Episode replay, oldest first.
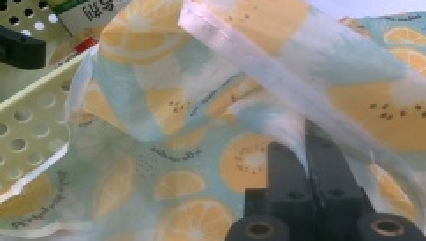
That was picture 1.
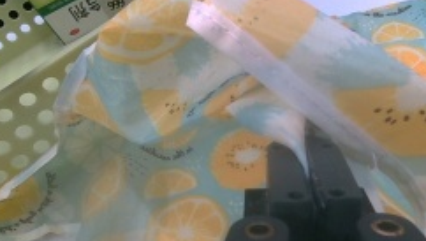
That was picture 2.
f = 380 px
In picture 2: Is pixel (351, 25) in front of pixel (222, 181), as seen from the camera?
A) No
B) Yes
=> A)
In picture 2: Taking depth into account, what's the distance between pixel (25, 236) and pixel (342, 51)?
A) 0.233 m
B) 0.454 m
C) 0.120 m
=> A)
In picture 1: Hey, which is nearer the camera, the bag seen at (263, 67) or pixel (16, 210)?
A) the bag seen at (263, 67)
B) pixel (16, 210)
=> A)
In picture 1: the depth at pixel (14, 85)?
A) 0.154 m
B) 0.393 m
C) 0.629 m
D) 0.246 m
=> B)
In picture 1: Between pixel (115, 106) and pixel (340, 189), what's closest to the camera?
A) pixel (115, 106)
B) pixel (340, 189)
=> B)
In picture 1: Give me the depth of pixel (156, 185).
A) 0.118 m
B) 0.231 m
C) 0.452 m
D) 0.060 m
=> B)
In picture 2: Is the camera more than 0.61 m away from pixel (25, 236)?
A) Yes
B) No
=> B)
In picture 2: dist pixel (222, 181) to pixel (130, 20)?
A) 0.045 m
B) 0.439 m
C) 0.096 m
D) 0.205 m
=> C)
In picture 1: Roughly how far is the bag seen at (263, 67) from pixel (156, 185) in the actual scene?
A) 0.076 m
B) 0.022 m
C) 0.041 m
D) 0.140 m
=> D)
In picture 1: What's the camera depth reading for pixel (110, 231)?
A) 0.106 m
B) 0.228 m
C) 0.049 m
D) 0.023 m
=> B)
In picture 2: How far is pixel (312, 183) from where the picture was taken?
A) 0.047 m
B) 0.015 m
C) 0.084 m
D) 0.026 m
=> C)
